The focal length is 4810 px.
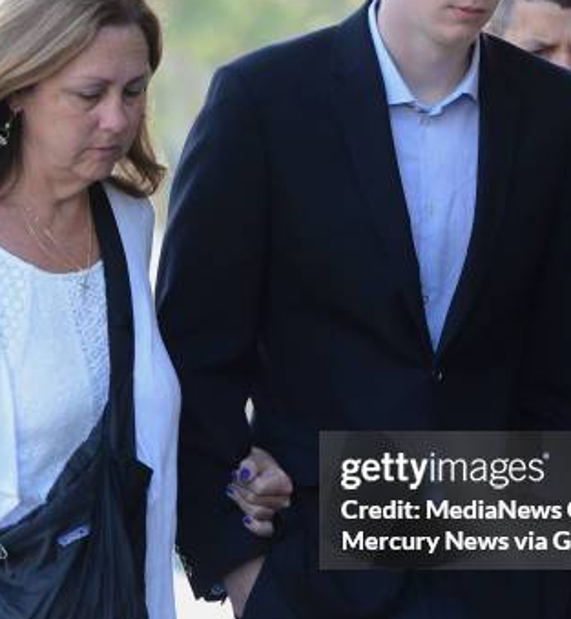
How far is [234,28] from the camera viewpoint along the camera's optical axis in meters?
52.7

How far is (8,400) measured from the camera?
7.45m

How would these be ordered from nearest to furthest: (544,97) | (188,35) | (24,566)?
(24,566), (544,97), (188,35)

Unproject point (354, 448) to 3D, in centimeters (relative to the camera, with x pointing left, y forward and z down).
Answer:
(-12, 827, 24)

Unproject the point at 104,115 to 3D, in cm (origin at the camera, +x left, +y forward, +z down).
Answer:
(29, 772, -31)

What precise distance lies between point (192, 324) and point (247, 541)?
39 centimetres

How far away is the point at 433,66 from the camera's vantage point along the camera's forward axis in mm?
8392

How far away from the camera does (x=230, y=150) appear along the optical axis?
27.2 ft

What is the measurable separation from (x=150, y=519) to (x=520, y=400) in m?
1.17

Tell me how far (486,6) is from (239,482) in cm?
96

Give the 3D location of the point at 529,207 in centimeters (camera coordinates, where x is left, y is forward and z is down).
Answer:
(-43, 839, -18)

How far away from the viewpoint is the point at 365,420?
825 centimetres

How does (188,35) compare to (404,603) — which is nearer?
(404,603)

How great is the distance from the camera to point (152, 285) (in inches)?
348

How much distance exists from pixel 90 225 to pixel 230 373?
0.53m

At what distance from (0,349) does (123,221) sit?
2.19ft

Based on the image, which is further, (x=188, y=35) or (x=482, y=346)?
(x=188, y=35)

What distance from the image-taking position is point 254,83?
8.34m

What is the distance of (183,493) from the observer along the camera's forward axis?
8475 millimetres

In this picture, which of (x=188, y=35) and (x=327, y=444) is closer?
(x=327, y=444)

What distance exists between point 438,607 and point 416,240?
0.63 metres

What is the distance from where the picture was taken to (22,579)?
7318 millimetres

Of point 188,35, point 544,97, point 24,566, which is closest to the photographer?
point 24,566
